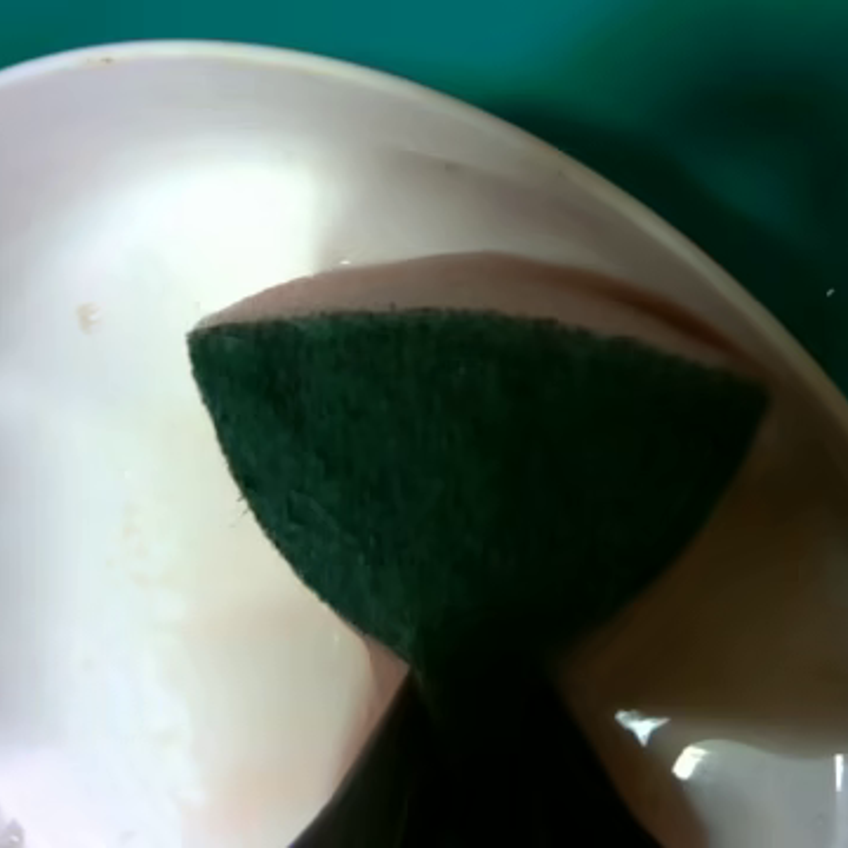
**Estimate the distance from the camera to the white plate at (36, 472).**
Approx. 124 millimetres.

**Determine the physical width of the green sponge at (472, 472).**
Approx. 51 millimetres.

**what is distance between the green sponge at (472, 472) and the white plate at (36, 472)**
Approx. 87 millimetres.

